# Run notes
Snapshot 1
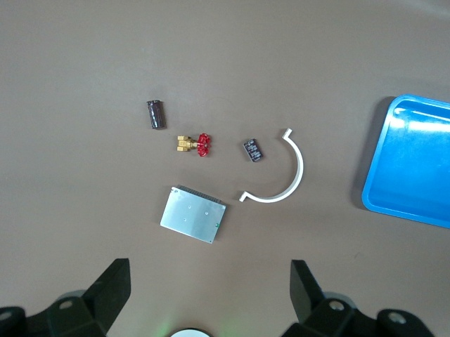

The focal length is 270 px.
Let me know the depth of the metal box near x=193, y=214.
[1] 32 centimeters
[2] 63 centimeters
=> 2
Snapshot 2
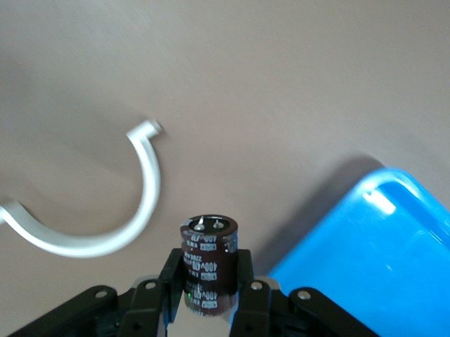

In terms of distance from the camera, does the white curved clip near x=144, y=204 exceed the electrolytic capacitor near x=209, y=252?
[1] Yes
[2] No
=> 1
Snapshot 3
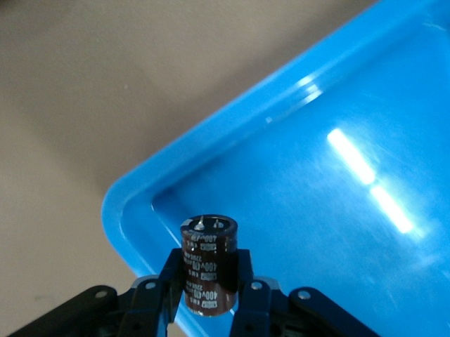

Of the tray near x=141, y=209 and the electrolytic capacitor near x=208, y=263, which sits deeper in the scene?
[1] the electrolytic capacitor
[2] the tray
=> 2
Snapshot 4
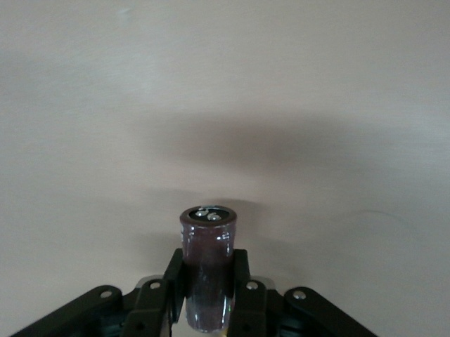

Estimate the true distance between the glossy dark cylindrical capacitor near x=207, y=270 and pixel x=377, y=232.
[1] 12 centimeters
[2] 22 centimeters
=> 1
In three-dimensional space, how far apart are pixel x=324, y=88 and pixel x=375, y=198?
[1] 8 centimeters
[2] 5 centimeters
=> 1
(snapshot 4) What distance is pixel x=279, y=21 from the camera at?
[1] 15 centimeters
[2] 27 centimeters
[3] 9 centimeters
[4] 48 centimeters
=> 1
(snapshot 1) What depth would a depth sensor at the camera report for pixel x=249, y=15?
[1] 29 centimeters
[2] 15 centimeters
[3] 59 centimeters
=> 3
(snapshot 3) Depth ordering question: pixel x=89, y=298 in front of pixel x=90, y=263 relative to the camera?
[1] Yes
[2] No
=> 1
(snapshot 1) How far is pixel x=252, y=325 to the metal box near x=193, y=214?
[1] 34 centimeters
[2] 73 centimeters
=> 1
